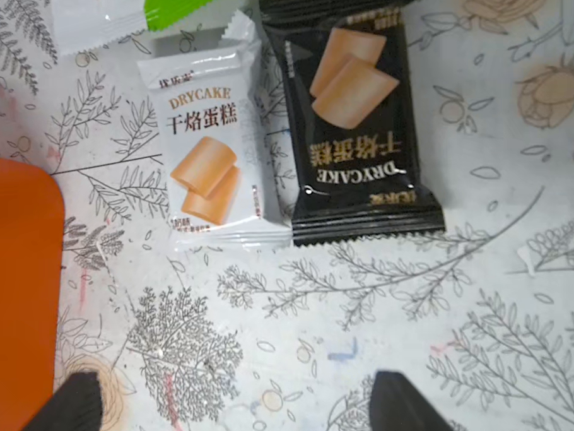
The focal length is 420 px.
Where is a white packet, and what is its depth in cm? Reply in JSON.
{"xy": [200, 86], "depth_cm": 16.9}
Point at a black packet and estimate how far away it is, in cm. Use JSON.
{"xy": [364, 194], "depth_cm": 15.1}
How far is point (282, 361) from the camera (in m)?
0.182
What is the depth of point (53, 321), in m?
0.221
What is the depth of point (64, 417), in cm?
7.8
